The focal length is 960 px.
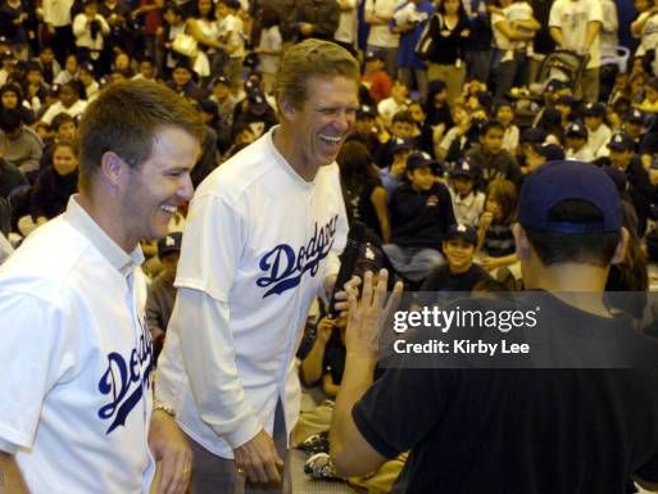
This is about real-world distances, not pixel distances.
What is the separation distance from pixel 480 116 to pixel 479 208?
2.72 metres

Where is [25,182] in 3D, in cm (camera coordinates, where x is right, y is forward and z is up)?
(-326, 1020, 69)

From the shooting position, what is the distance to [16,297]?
2.00 meters

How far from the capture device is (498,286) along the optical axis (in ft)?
18.0

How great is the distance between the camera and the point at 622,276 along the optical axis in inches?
171

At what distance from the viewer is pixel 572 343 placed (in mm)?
2169

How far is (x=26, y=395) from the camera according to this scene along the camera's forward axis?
1.98m

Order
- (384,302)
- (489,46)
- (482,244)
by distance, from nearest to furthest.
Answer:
(384,302), (482,244), (489,46)

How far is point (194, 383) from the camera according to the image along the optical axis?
3.10 m

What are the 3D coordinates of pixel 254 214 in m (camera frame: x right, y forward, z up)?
(-0.25, 3.15, 0.11)

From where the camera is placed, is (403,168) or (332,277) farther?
(403,168)

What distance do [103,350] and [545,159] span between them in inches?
327

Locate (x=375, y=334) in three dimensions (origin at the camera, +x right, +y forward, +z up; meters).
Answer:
(0.12, 2.55, -0.23)

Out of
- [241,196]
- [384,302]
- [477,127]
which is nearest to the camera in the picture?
[384,302]

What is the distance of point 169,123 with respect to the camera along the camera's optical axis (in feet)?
7.87

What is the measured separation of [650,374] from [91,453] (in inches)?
51.6

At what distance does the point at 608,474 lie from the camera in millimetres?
2222

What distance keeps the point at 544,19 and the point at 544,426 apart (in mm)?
13943

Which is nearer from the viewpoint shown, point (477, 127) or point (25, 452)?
point (25, 452)

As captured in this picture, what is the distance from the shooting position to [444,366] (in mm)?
2143

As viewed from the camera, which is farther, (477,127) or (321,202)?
(477,127)

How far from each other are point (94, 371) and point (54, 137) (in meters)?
9.76

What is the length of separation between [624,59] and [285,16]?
18.4 ft
